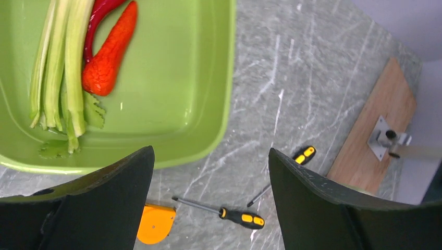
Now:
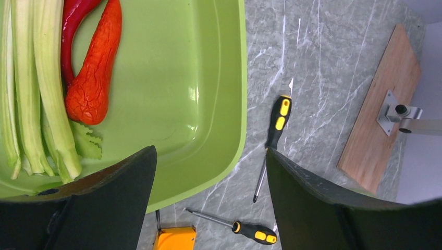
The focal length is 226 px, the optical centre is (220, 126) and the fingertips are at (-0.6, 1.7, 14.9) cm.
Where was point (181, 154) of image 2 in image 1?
[171, 138]
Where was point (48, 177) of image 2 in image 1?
[57, 134]
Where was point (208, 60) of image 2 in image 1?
[204, 61]
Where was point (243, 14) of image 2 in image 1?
[233, 29]
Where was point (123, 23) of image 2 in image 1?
[137, 20]
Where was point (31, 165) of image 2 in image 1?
[46, 119]
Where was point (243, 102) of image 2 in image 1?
[226, 104]
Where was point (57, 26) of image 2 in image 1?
[86, 15]
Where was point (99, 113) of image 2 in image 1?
[106, 87]
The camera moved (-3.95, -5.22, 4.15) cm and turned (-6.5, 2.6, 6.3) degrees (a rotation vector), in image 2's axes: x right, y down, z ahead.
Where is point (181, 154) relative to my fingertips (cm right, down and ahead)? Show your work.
In image 1: (171, 138)
Lens distortion: small
Corrected for the turn = (171, 138) rotated by (6.5, -2.6, -6.3) degrees = (160, 118)
Shift in y = 118 - 154 = -36 px
Pixels from centre = 118 - 126 = -8 px
Depth = (focal length * move down - pixels from centre * move ahead) / shift = (226 * (-5.22) - (-8) * 4.15) / (-36) = (-1179.72 - (-33.2)) / (-36) = -1146.52 / (-36) = 31.8 cm
Right of the camera = (x - centre x) * depth / focal length = (181 - 220) * 31.8 / 226 = -5.5 cm
Down from the camera = (y - centre y) * depth / focal length = (154 - 126) * 31.8 / 226 = 3.9 cm
Offset = (right, down, depth) - fingertips = (-5.5, 3.9, 31.8) - (-0.6, 1.7, 14.9) = (-4.9, 2.2, 16.9) cm
Between the fingers? no
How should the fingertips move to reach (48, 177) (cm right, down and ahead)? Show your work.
In image 1: (57, 134)
Lens distortion: small
Corrected for the turn = (57, 134) rotated by (6.5, -2.6, -6.3) degrees = (42, 127)
Shift in y = 127 - 177 = -50 px
Pixels from centre = 127 - 126 = 1 px
Depth = (focal length * move down - pixels from centre * move ahead) / shift = (226 * (-5.22) - 1 * 4.15) / (-50) = (-1179.72 - 4.15) / (-50) = -1183.87 / (-50) = 23.7 cm
Right of the camera ≈ -18.4 cm
Down from the camera ≈ 5.5 cm
Offset = (right, down, depth) - fingertips = (-18.4, 5.5, 23.7) - (-0.6, 1.7, 14.9) = (-17.8, 3.8, 8.8) cm
Between the fingers? no
